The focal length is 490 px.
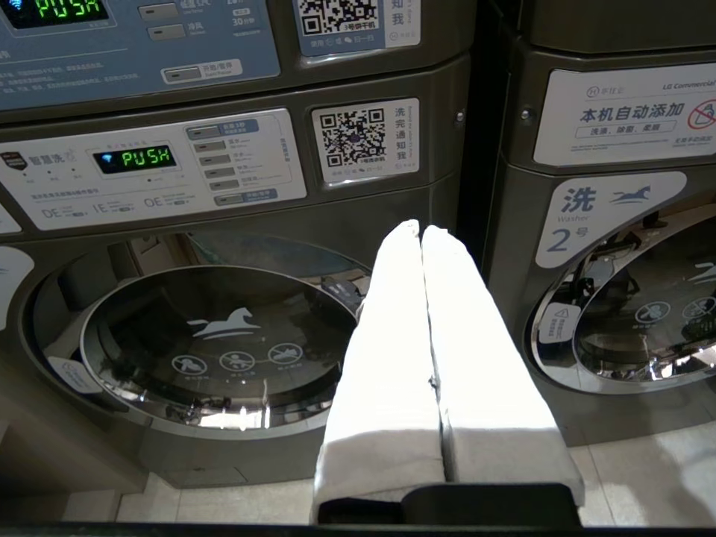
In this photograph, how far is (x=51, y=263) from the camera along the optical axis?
559mm

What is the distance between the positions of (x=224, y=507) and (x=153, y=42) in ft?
3.562

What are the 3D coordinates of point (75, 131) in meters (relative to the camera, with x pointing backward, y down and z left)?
(-0.436, -0.119, 0.245)

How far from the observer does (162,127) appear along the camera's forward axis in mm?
438

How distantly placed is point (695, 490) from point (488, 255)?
2.910 feet

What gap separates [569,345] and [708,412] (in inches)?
23.30

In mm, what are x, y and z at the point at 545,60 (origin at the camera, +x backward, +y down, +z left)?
(-440, -189, -171)

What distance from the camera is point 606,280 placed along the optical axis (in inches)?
26.20

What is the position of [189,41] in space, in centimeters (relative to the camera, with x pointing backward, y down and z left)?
(-38.4, -17.6, 12.9)

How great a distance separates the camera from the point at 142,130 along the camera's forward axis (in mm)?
438

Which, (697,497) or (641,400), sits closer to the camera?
(641,400)

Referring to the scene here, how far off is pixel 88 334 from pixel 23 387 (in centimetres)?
22.4

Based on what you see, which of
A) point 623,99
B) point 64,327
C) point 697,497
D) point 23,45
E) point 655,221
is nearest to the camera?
point 23,45

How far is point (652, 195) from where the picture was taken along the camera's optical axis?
1.784 ft

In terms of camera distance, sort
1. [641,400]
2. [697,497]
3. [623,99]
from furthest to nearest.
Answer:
[697,497] > [641,400] > [623,99]

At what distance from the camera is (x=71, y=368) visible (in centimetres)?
73.4

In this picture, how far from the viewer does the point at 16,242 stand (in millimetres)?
534

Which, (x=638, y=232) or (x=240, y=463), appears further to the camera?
(x=240, y=463)

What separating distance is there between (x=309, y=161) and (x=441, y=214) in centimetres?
17.7

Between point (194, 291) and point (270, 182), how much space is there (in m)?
0.236

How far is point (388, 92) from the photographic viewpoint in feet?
1.448

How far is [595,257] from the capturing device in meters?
0.634

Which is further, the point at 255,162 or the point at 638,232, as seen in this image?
the point at 638,232
